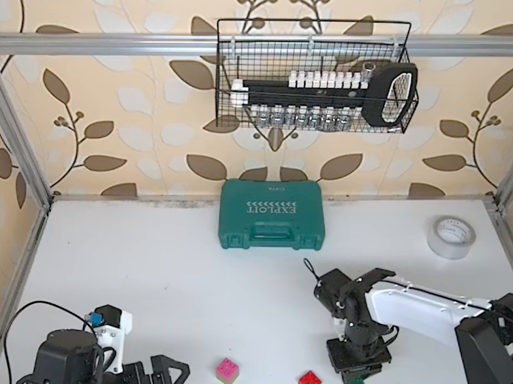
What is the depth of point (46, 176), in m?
1.222
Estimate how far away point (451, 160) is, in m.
1.171
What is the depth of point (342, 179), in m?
1.227
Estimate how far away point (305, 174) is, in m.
1.211
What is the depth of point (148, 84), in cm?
101.1
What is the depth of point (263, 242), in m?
1.126
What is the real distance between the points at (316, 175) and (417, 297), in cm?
63.5
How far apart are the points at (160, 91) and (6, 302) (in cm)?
59.2
